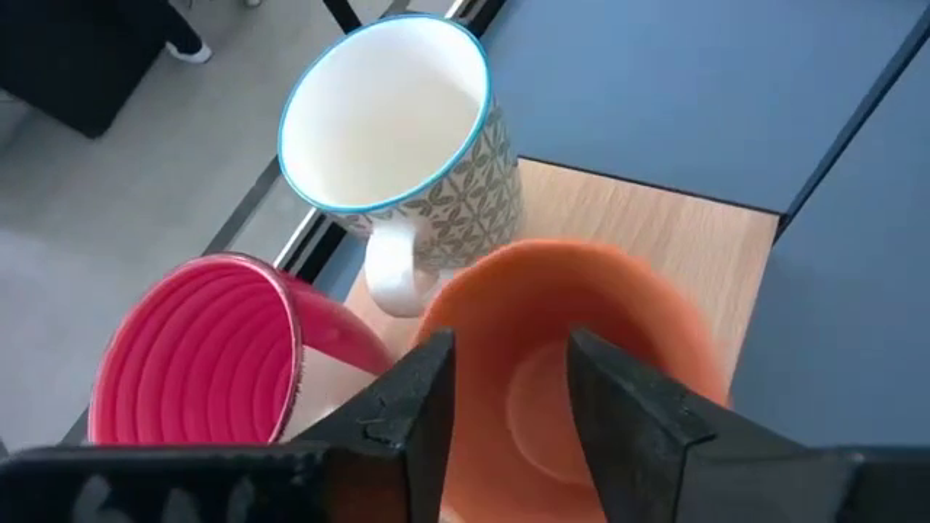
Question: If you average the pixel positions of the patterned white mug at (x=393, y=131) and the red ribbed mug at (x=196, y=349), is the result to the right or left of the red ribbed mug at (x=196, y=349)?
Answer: right

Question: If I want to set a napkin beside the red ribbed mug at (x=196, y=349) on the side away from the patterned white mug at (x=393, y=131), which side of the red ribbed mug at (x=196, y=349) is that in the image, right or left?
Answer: left

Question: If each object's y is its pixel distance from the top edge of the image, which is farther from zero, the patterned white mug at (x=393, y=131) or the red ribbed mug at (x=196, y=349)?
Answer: the red ribbed mug

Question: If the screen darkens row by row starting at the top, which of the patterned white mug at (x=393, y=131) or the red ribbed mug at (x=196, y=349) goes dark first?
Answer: the patterned white mug

